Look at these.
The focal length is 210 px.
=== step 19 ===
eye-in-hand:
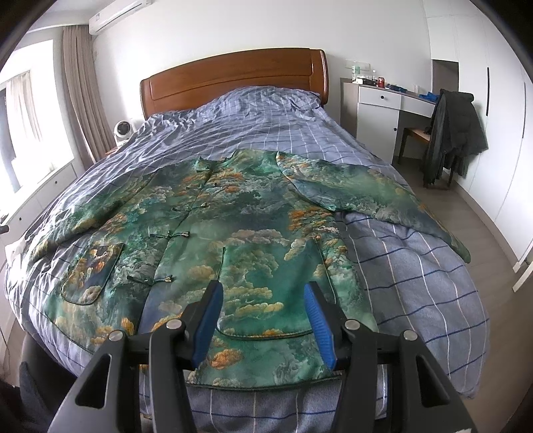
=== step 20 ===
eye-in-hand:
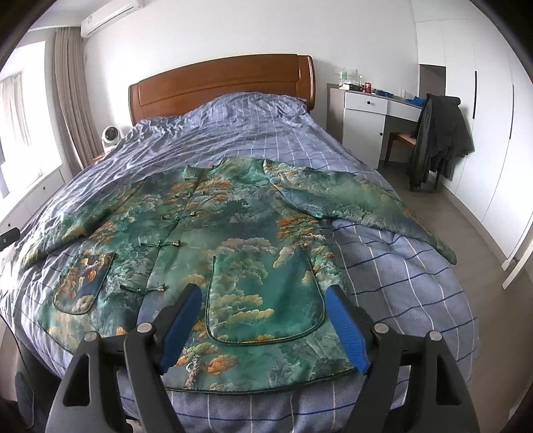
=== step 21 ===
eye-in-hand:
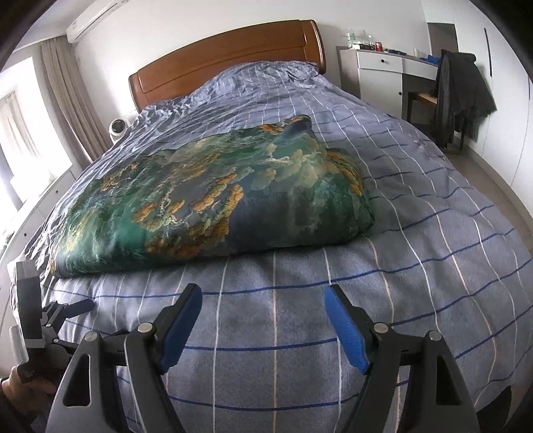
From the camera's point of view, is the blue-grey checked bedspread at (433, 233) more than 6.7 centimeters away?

yes

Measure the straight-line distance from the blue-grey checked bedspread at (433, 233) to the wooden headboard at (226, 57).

187.3 centimeters

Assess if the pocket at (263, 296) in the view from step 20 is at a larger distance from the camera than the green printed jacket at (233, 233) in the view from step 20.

no

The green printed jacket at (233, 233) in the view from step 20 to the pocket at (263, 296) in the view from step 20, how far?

13.8 centimeters

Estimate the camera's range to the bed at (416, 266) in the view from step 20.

26.2 centimeters

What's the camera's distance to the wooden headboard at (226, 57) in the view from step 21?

124.6 centimeters

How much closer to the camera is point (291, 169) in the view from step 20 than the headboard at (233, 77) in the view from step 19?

94.3 centimeters

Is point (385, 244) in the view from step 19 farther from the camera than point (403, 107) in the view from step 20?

no

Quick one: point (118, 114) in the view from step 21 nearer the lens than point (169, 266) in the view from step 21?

no

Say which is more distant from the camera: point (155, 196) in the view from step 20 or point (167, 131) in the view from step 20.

point (167, 131) in the view from step 20

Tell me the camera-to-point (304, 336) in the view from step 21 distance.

15.3 centimeters

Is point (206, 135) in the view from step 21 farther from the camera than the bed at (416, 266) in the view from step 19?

yes

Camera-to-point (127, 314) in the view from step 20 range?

21.9 centimeters

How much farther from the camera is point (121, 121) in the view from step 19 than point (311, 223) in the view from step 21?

149.4 centimeters

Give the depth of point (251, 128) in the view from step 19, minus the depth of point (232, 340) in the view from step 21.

82.0 centimeters

